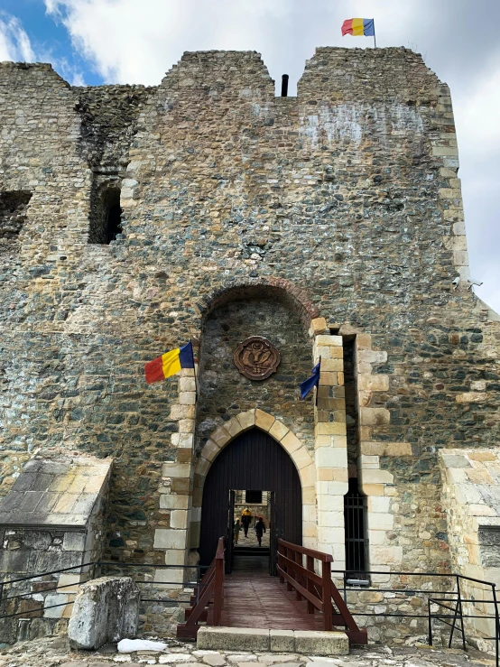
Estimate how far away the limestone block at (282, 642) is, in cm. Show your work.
Edges: (269, 641), (294, 641)
True size ~ 24.6 cm
Size in the image = 294 - 269 = 25 px
Focal length ~ 510 px
Distance = focal length * true size / size in the image = 510 * 24.6 / 25 = 501.8 cm
